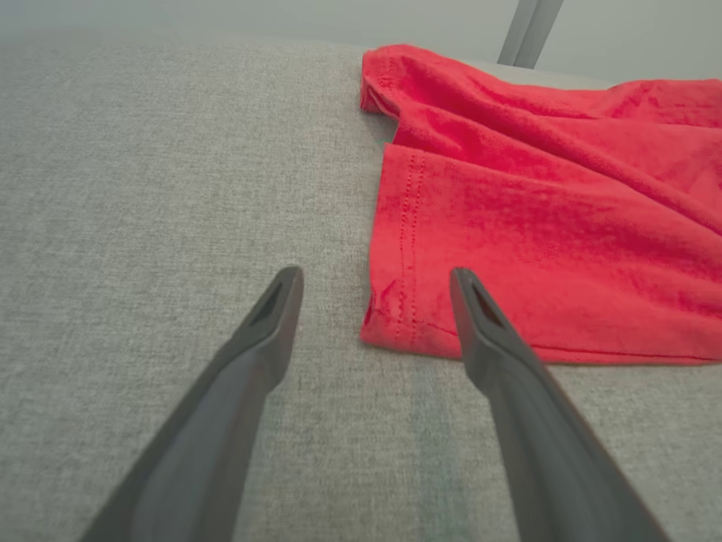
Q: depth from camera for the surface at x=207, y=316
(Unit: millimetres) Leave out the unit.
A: 127
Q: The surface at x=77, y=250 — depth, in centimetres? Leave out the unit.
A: 13.7
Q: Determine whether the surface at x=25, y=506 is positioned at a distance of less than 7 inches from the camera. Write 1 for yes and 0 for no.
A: 1
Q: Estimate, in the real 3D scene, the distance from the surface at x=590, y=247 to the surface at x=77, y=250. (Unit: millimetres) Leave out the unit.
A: 208
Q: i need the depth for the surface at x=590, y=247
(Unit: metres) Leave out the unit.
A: 0.157
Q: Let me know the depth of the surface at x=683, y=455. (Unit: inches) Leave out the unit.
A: 4.6
